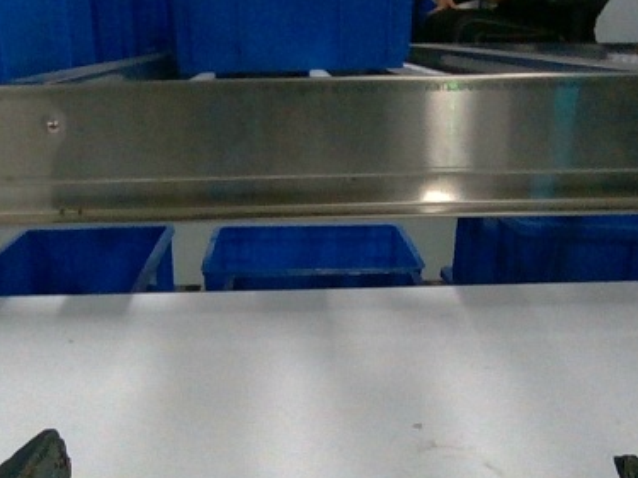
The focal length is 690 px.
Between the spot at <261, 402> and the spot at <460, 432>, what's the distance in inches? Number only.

5.0

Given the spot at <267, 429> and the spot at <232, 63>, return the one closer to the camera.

spot at <267, 429>

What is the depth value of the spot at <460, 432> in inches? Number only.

16.3

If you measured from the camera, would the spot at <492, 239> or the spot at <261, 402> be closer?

spot at <261, 402>

